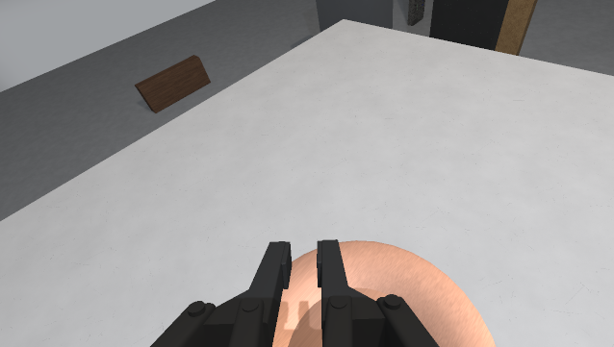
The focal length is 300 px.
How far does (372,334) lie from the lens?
82mm

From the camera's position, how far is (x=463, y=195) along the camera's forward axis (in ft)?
1.360

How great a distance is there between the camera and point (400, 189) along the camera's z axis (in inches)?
17.43

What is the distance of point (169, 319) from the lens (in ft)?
1.242

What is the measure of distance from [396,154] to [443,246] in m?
0.177

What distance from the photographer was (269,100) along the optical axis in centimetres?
67.5

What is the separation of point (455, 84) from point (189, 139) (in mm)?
551

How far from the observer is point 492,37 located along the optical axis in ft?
4.498

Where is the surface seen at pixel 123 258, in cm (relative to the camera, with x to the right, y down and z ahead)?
(-26.0, 12.2, 45.6)

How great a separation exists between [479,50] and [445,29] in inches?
40.03

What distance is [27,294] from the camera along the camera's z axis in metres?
0.445

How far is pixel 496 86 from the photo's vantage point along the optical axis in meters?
0.567

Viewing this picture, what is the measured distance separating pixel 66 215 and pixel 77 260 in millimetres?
113

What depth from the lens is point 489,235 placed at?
0.368m

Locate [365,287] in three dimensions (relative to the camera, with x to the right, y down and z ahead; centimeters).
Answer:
(7.2, 13.5, 35.1)

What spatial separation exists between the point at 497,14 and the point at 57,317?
1.729 meters

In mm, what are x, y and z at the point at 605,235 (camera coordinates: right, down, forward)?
(363, 76, 337)
